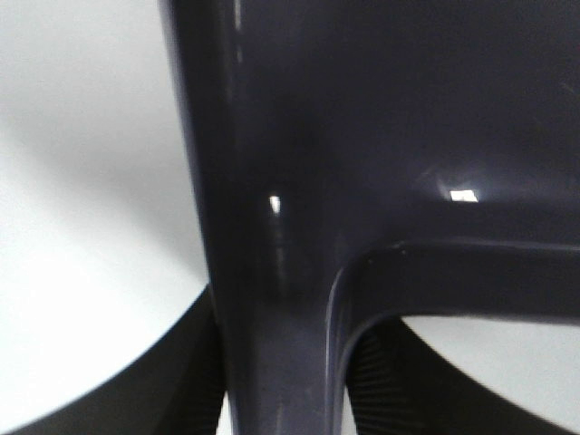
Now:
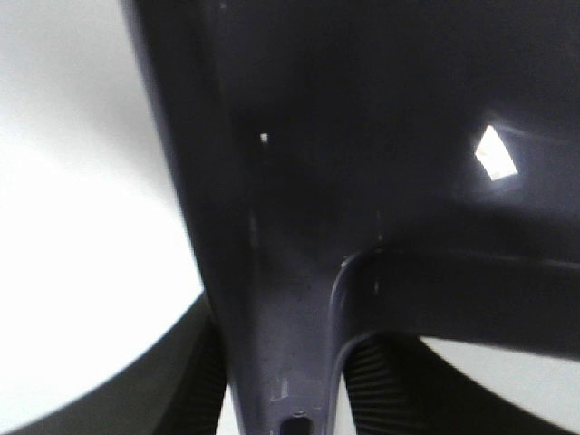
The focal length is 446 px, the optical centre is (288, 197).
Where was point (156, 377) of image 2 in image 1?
on the gripper
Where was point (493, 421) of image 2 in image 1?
on the gripper
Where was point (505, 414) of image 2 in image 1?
on the gripper
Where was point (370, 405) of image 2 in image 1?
on the gripper
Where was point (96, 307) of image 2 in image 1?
out of view
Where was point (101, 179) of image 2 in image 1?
hidden
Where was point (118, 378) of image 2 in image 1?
on the gripper
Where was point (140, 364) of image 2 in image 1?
on the gripper
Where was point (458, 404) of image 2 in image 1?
on the gripper
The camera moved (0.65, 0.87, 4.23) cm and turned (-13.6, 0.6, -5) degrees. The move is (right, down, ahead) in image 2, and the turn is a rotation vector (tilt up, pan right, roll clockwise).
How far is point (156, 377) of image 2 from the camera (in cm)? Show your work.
Match in image 1: it moves with the camera, so can't triangulate
Estimated depth ≈ 7.4 cm
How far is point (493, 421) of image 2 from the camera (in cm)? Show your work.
Match in image 1: it moves with the camera, so can't triangulate
Estimated depth ≈ 6.2 cm
